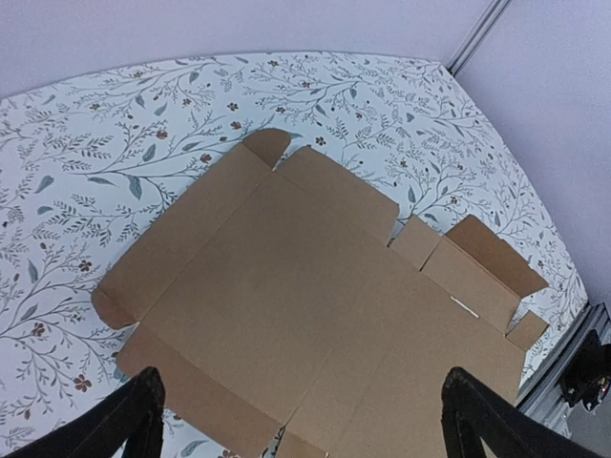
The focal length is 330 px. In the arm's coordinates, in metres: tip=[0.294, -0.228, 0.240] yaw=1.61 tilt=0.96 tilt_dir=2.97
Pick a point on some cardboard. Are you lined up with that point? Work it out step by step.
Cardboard: pixel (270, 293)
Going straight down, the gripper lands at: (234, 385)
Gap right in the picture ≈ 0.034 m
Gap up in the picture ≈ 0.103 m
Picture right, in the arm's axes = (cos(yaw), sin(yaw)) = (cos(1.61), sin(1.61)) = (-0.039, 0.999)
Picture up, in the arm's axes = (-sin(yaw), cos(yaw)) = (-0.999, -0.039)
Move = gap right * picture right + gap up * picture up = 0.034 * (-0.039, 0.999) + 0.103 * (-0.999, -0.039) = (-0.104, 0.030) m
New position = tip + move = (0.294, -0.228) + (-0.104, 0.030) = (0.190, -0.198) m
Length of the move = sqrt((-0.104)^2 + 0.030^2) = 0.108 m
Lined up (within 0.02 m)? 0.108 >= 0.02, so no
